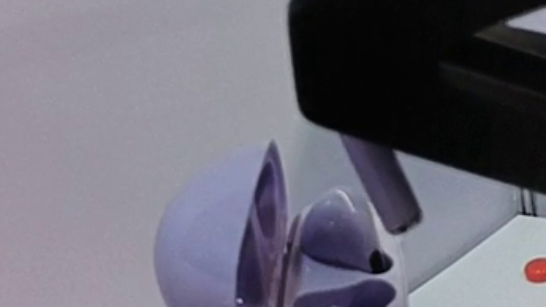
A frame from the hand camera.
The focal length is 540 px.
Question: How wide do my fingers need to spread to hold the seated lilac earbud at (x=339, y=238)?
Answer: 0.5 inches.

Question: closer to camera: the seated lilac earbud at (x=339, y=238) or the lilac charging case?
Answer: The lilac charging case.

